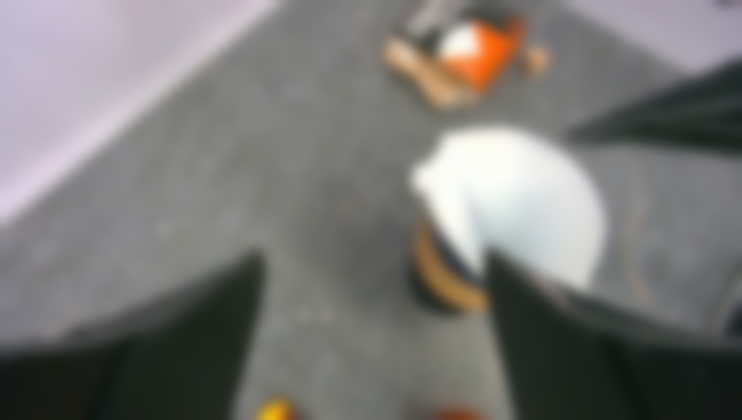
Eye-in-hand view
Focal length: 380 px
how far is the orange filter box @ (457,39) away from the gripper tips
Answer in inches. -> 16.8
